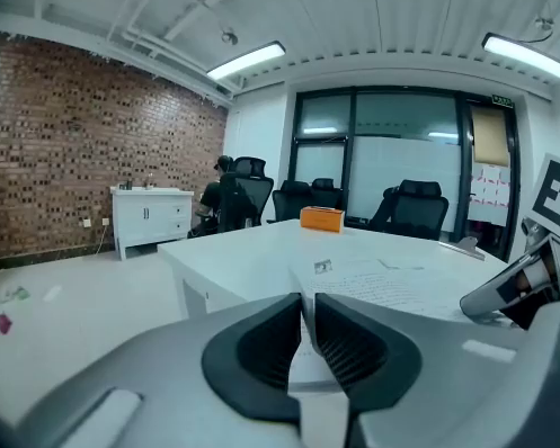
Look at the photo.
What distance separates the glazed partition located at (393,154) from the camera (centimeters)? ~184 cm
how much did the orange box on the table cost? can't tell its price from a photo.
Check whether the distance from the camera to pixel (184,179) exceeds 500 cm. No
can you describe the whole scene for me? a gripper with black fingers is held over a white table that has a sheet of paper with writing, an orange box and a shiny cylindrical thing on it. black office chairs stand around the table, and someone in dark clothes is sitting further back on the left near a white cabinet. behind that there's a brick wall, a dark-framed glass partition and long lights on the ceiling.
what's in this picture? it's a wide-angle view from a gripper over a white table in an office, with black chairs around it and a brick wall off to the left.
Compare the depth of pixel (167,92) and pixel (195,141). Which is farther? Pixel (195,141)
